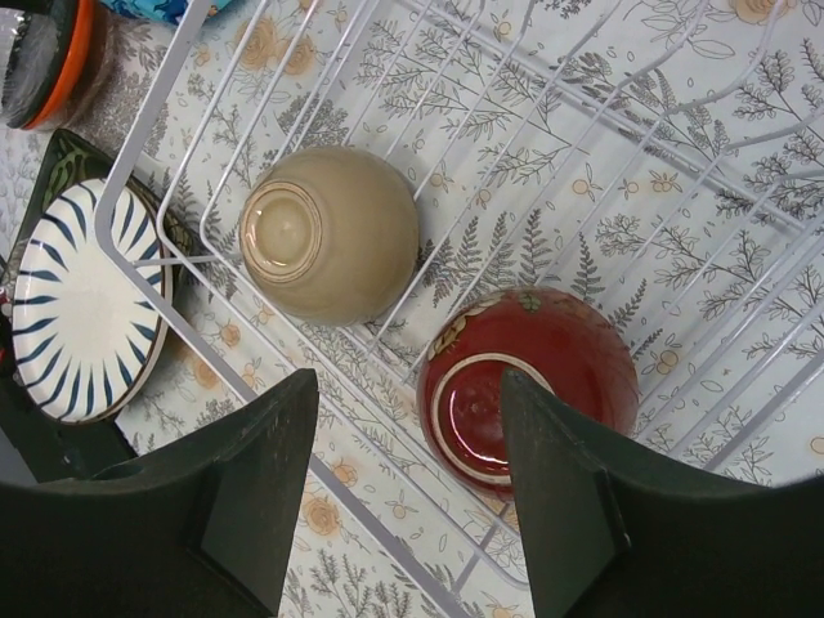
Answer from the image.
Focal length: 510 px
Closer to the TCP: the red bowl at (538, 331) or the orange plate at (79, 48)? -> The red bowl.
